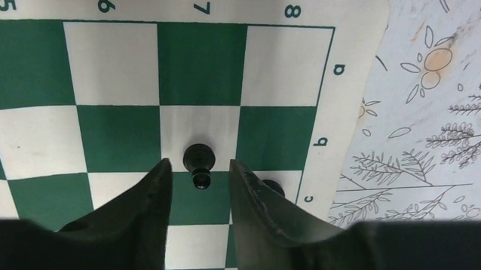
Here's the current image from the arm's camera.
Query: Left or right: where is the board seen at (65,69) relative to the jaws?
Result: left
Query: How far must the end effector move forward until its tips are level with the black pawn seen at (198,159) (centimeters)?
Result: 0.6cm
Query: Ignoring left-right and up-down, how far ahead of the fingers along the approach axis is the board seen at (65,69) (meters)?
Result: 0.024m
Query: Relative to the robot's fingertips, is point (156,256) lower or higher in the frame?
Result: lower
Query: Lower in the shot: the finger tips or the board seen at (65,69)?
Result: the finger tips
